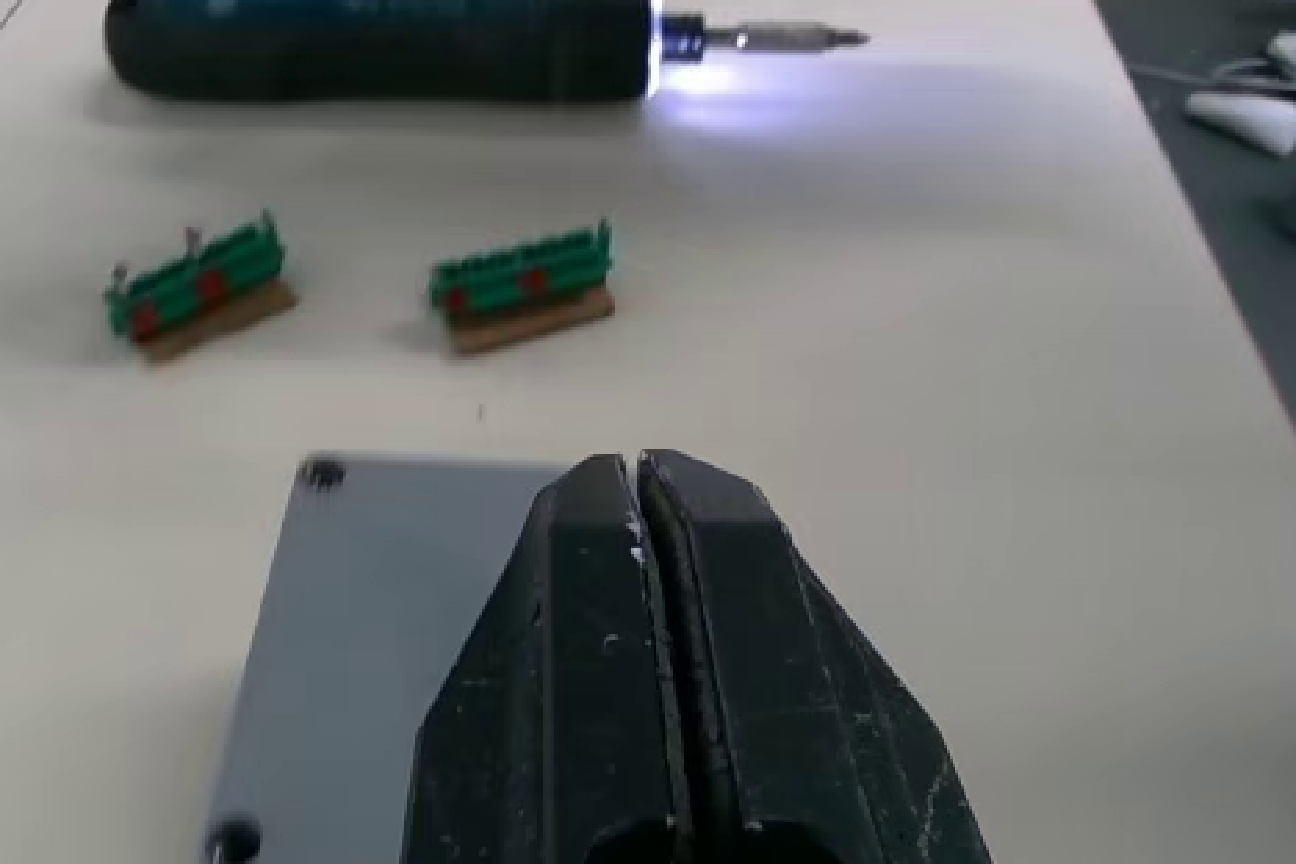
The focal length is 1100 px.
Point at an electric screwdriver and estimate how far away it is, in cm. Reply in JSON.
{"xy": [541, 37], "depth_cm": 33.3}
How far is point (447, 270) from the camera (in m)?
0.29
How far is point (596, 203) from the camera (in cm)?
33.1
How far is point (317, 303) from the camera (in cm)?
30.4
